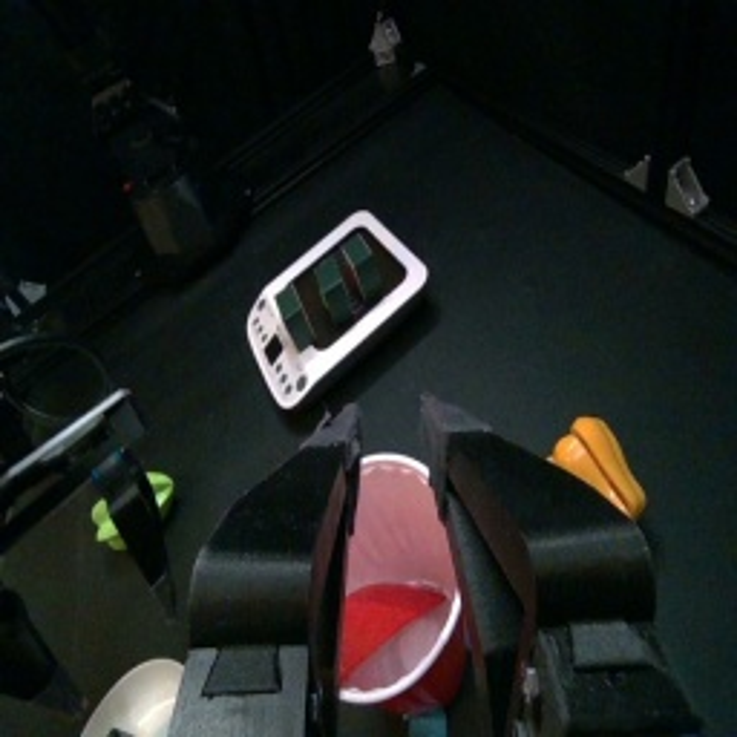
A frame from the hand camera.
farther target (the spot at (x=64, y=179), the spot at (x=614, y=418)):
spot at (x=64, y=179)
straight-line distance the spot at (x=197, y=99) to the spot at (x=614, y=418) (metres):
0.816
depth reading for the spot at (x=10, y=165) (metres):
0.779
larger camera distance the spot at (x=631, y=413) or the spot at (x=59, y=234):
spot at (x=59, y=234)
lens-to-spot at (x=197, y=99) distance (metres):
0.843
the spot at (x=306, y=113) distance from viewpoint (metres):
0.856
